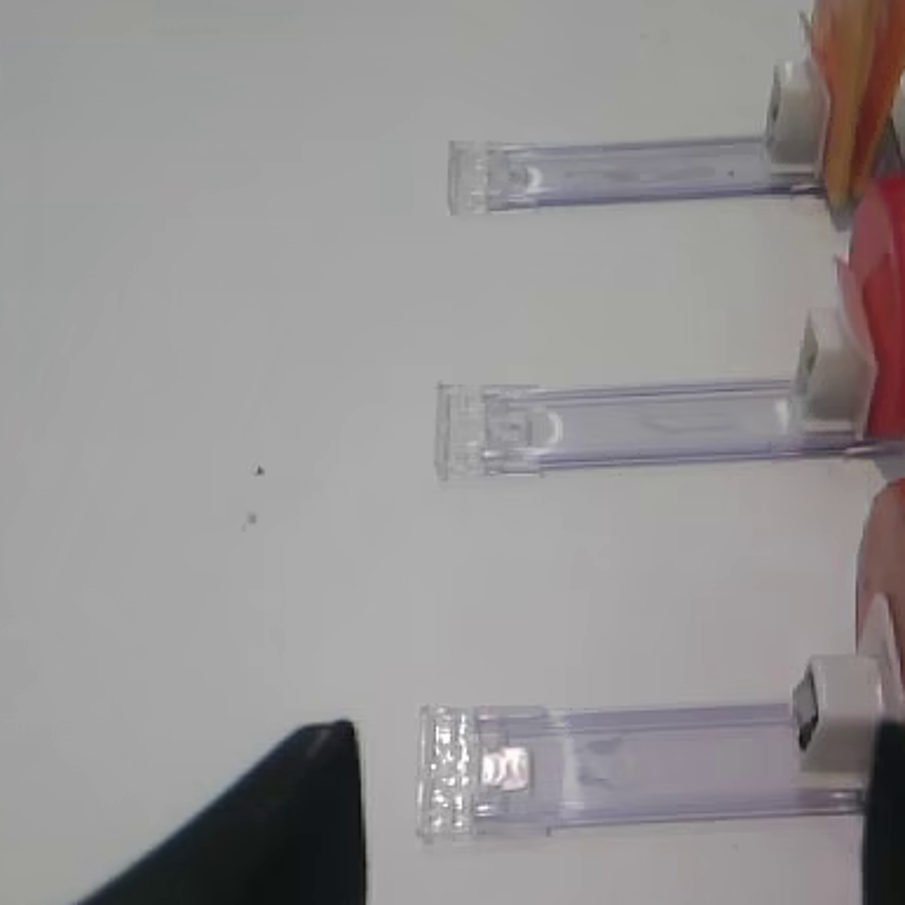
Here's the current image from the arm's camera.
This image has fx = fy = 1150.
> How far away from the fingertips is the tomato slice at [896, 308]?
25.5 cm
